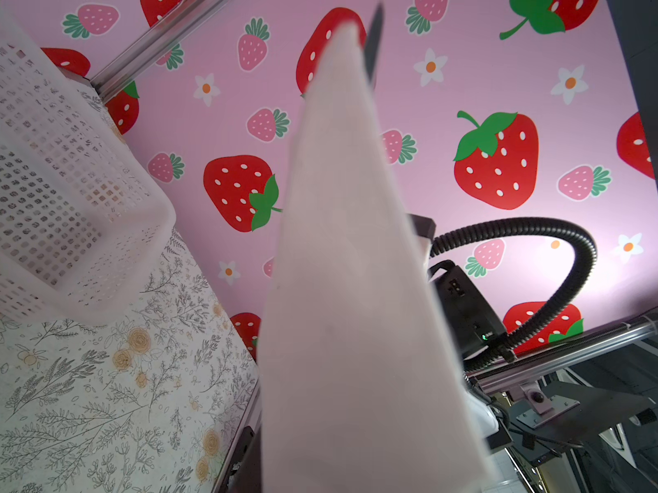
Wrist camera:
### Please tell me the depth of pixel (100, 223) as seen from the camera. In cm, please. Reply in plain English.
Pixel (100, 223) sits 42.2 centimeters from the camera.

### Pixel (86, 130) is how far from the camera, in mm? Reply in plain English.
From where the picture was taken, pixel (86, 130) is about 385 millimeters away.

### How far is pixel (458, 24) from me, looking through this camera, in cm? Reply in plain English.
The z-distance from the camera to pixel (458, 24) is 56.8 centimeters.

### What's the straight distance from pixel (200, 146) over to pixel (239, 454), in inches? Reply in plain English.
Pixel (239, 454) lies at a distance from pixel (200, 146) of about 23.7 inches.

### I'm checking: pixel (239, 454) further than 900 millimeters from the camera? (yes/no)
no

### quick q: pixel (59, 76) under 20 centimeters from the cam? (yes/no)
no

